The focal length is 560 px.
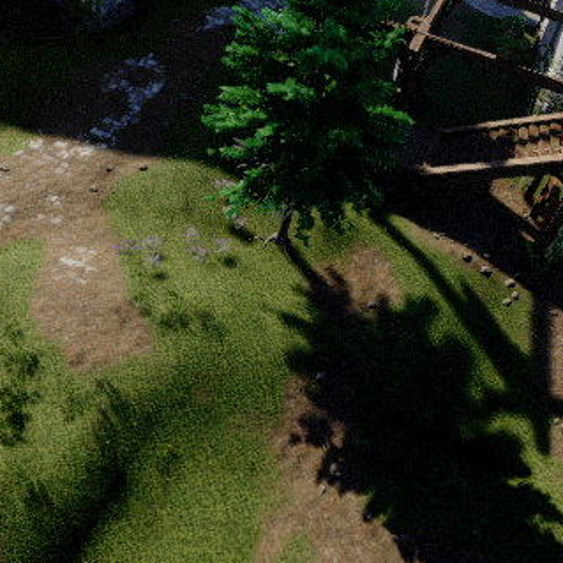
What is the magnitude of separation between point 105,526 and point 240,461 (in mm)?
3173

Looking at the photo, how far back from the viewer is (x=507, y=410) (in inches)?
625

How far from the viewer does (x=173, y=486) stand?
14217 millimetres

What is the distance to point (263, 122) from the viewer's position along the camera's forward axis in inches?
560

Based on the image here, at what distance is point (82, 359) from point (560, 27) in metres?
27.2

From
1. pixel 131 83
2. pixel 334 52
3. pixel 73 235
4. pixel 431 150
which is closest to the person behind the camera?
pixel 334 52

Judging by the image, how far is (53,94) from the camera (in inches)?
896

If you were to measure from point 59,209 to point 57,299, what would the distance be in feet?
14.3

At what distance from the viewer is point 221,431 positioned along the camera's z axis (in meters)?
15.0

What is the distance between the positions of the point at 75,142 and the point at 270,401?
40.6ft

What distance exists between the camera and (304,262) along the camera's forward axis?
18.6m

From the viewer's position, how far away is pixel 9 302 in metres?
16.5

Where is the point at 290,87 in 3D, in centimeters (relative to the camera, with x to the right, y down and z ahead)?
(27, -439, 1253)

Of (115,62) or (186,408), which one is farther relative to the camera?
(115,62)

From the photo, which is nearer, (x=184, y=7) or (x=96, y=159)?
(x=96, y=159)

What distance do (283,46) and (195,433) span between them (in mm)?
9670

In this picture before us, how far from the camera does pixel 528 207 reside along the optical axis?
75.8 feet

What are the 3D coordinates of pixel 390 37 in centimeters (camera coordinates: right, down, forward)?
(269, -594, 1309)

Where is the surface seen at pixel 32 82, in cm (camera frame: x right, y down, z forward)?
(-923, -772, 2298)

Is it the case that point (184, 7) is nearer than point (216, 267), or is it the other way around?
point (216, 267)

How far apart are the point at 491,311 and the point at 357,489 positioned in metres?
7.17

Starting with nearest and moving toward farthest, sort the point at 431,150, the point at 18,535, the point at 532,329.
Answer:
the point at 18,535 < the point at 532,329 < the point at 431,150

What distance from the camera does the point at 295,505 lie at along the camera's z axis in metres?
14.1
